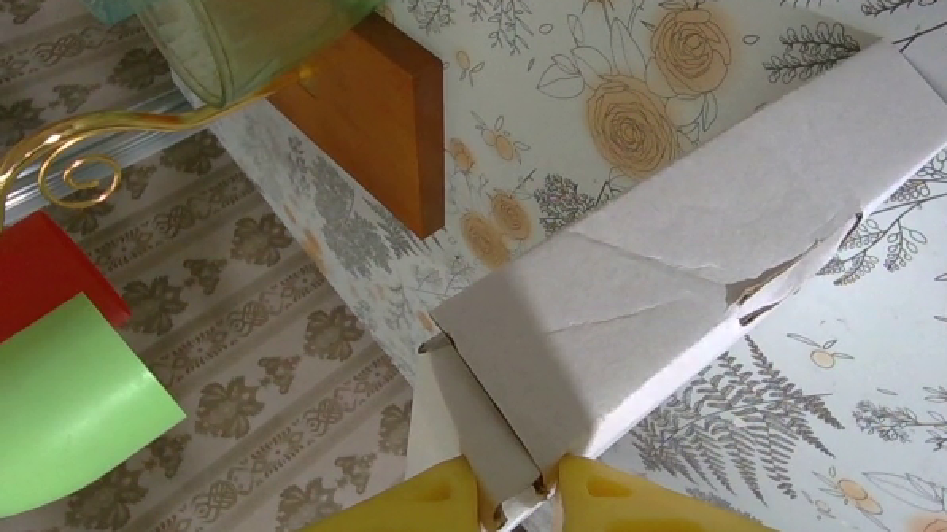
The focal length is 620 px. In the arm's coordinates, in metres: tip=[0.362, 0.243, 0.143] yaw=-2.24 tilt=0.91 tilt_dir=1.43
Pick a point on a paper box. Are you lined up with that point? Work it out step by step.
Paper box: pixel (574, 339)
Where the gripper would land if lowered vertically: (532, 480)
Gap right in the picture ~ -0.010 m, after correcting for the viewing angle (in raw pixels, the point is right of the landing spot)
Gap up in the picture ~ 0.008 m
Picture right, in the arm's axes = (cos(yaw), sin(yaw)) = (cos(-2.24), sin(-2.24)) = (-0.620, -0.784)
Picture up, in the arm's axes = (-sin(yaw), cos(yaw)) = (0.784, -0.620)
Move = gap right * picture right + gap up * picture up = -0.010 * (-0.620, -0.784) + 0.008 * (0.784, -0.620) = (0.012, 0.003) m
Goal = tip + move = (0.362, 0.243) + (0.012, 0.003) = (0.374, 0.246) m
Length of the move = sqrt(0.012**2 + 0.003**2) = 0.012 m
Lined up (within 0.02 m)? 0.012 < 0.02, so yes
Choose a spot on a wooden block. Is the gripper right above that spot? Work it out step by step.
Wooden block: pixel (369, 105)
Where the gripper would land if lowered vertically: (532, 480)
Gap right in the picture ~ -0.222 m
Gap up in the picture ~ -0.092 m, after correcting for the viewing angle (in raw pixels, the point is above the landing spot)
Picture right, in the arm's axes = (cos(yaw), sin(yaw)) = (cos(-2.24), sin(-2.24)) = (-0.620, -0.784)
Picture up, in the arm's axes = (-sin(yaw), cos(yaw)) = (0.784, -0.620)
Move = gap right * picture right + gap up * picture up = -0.222 * (-0.620, -0.784) + (-0.092) * (0.784, -0.620) = (0.066, 0.231) m
Goal = tip + move = (0.362, 0.243) + (0.066, 0.231) = (0.428, 0.474) m
Length of the move = sqrt(0.066**2 + 0.231**2) = 0.240 m
Lined up (within 0.02 m)? 0.240 >= 0.02, so no
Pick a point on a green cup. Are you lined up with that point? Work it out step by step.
Green cup: pixel (83, 405)
Where the gripper would land if lowered vertically: (532, 480)
Gap right in the picture ~ -0.206 m
Gap up in the picture ~ -0.155 m, after correcting for the viewing angle (in raw pixels, the point is above the landing spot)
Picture right, in the arm's axes = (cos(yaw), sin(yaw)) = (cos(-2.24), sin(-2.24)) = (-0.620, -0.784)
Picture up, in the arm's axes = (-sin(yaw), cos(yaw)) = (0.784, -0.620)
Move = gap right * picture right + gap up * picture up = -0.206 * (-0.620, -0.784) + (-0.155) * (0.784, -0.620) = (0.006, 0.258) m
Goal = tip + move = (0.362, 0.243) + (0.006, 0.258) = (0.368, 0.501) m
Length of the move = sqrt(0.006**2 + 0.258**2) = 0.258 m
Lined up (within 0.02 m)? 0.258 >= 0.02, so no
